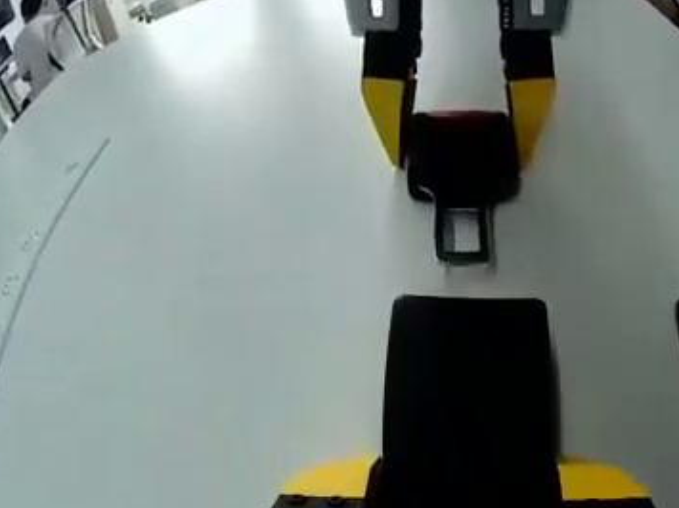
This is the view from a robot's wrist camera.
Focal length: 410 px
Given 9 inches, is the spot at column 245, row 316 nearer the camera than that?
Yes

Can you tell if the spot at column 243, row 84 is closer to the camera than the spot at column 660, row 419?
No

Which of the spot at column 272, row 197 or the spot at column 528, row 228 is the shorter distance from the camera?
The spot at column 528, row 228

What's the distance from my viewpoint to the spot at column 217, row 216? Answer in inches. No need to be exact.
Approximately 9 inches

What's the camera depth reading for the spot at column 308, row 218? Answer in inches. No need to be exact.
Approximately 8 inches

